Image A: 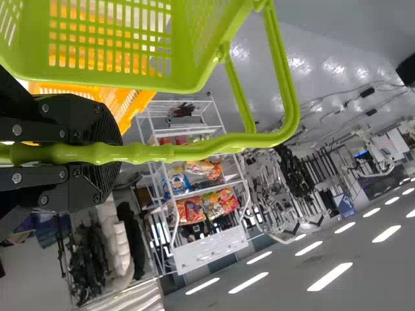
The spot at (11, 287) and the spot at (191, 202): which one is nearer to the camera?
The spot at (191, 202).
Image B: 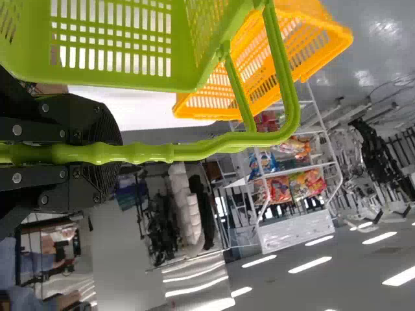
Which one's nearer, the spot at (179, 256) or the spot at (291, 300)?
The spot at (179, 256).
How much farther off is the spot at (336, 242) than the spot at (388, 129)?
1.92 meters.
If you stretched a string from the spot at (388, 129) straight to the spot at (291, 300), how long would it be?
4.45 meters.
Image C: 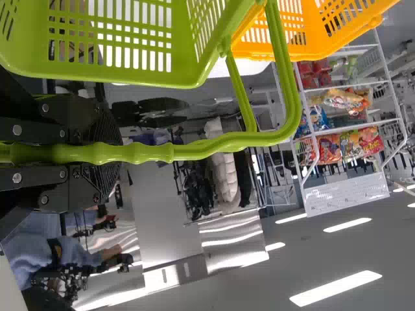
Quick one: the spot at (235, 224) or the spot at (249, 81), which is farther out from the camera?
The spot at (235, 224).
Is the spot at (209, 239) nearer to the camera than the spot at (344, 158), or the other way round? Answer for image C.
The spot at (344, 158).
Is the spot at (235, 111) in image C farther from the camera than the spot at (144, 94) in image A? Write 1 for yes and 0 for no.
1
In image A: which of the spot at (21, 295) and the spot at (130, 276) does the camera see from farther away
The spot at (21, 295).
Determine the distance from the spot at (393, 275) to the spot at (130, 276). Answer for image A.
3.83 meters.
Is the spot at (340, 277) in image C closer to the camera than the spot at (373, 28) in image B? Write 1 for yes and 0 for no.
0
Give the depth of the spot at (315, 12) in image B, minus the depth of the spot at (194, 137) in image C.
-3.60 meters.
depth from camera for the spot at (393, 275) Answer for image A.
3.78 meters.
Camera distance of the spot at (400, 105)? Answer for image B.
4.31 meters.
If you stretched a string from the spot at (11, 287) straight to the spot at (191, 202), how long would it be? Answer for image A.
4.00 meters.
